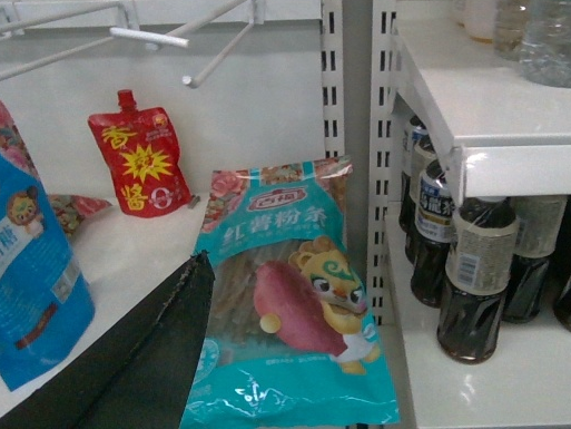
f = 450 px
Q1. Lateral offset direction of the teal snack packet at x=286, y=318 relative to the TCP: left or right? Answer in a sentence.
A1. The side of the gripper that the teal snack packet at x=286, y=318 is on is the left.

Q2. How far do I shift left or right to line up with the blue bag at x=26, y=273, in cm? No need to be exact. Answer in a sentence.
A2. The left/right displacement of the blue bag at x=26, y=273 relative to the tool tip is 29 cm to the left.

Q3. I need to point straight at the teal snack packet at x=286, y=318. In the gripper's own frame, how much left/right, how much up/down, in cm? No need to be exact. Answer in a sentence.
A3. The gripper should go 7 cm to the left and 24 cm down.

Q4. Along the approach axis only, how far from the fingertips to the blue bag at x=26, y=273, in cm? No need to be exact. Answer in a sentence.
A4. The blue bag at x=26, y=273 lies ahead of the gripper tips, along the gripper axis, by 21 cm.

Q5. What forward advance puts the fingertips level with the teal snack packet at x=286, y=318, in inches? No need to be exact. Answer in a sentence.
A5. Only counting the approach direction, the teal snack packet at x=286, y=318 is forward of the fingertip plane by 8 in.

